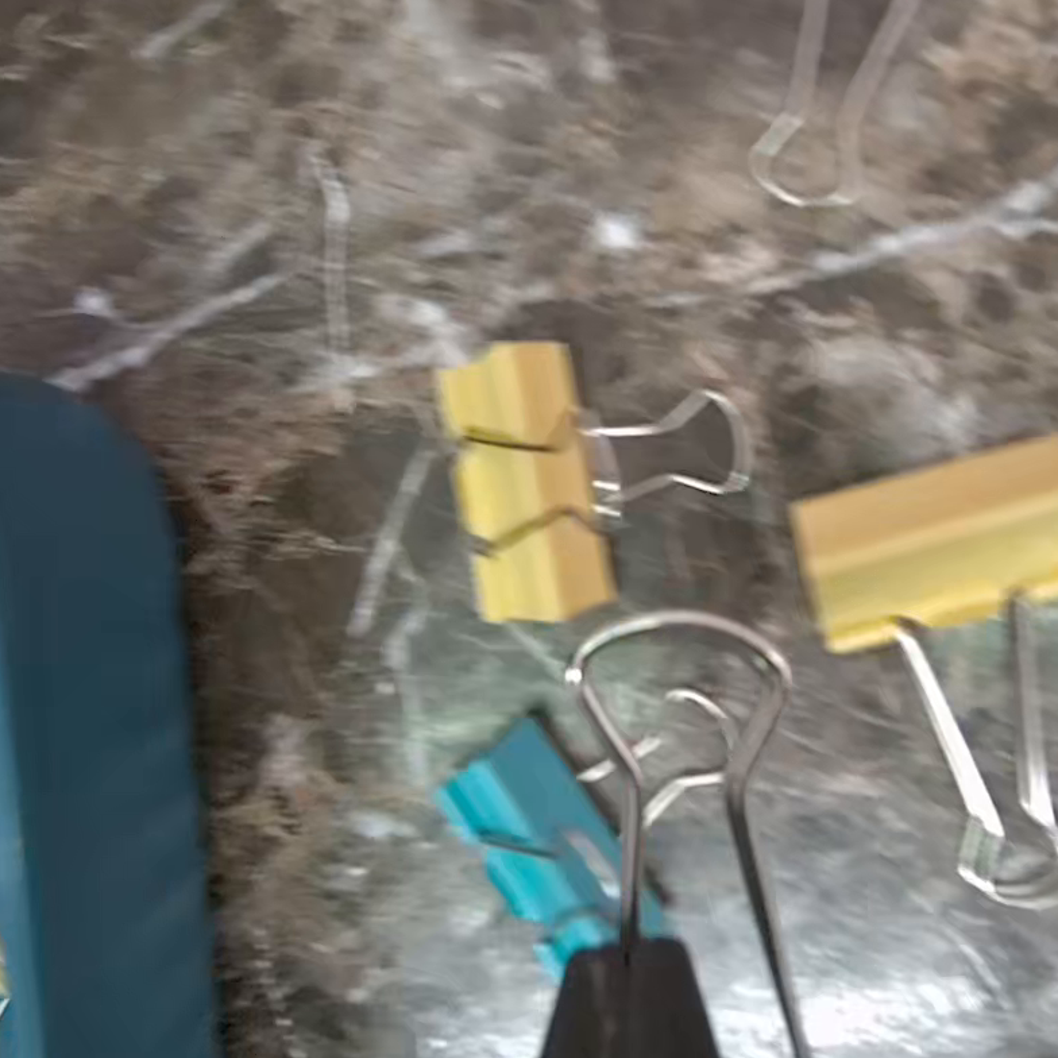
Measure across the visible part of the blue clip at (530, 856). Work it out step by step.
Real size ≈ 2.6 cm
Edges: (493, 881), (599, 811)
Apparent size = √((599 − 493)² + (881 − 811)²) = 127 px
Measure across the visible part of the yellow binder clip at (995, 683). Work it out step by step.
Real size ≈ 8.3 cm
Edges: (937, 465), (1052, 897)
Apparent size = √((1052 − 937)² + (897 − 465)²) = 447 px
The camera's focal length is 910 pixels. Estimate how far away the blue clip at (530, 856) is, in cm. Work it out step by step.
Distance = focal length × real size / apparent size = 910 × 2.6 / 127 = 18.6 cm
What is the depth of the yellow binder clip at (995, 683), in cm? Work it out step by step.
Distance = focal length × real size / apparent size = 910 × 8.3 / 447 = 16.9 cm
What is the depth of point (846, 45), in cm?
17.8
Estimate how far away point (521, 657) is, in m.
0.196
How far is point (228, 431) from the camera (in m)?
0.208
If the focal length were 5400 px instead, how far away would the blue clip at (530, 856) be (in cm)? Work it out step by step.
Distance = focal length × real size / apparent size = 5400 × 2.6 / 127 = 110.6 cm
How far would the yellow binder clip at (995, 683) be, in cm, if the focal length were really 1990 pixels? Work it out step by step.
Distance = focal length × real size / apparent size = 1990 × 8.3 / 447 = 37.0 cm
